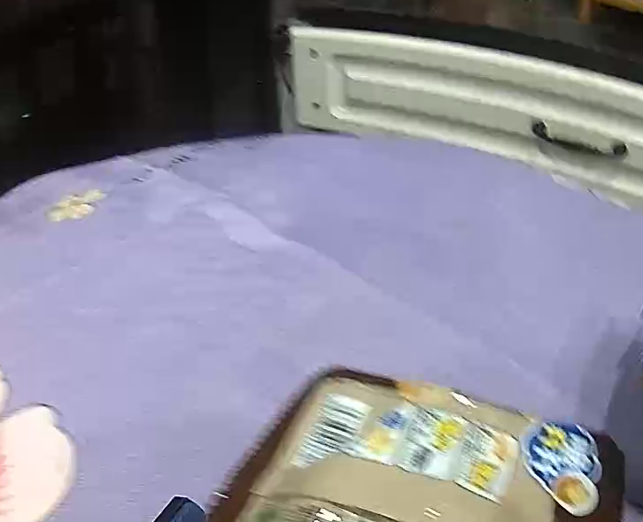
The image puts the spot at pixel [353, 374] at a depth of 205 mm.
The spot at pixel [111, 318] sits 251 mm from the camera.
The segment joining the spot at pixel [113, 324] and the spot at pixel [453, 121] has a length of 510 mm.
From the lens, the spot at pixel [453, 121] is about 640 mm away.
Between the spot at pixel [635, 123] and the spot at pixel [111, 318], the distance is 537 mm.
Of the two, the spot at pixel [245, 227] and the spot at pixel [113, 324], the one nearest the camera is the spot at pixel [113, 324].
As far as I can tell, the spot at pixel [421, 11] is 626 mm from the camera.
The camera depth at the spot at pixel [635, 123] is 508 mm.
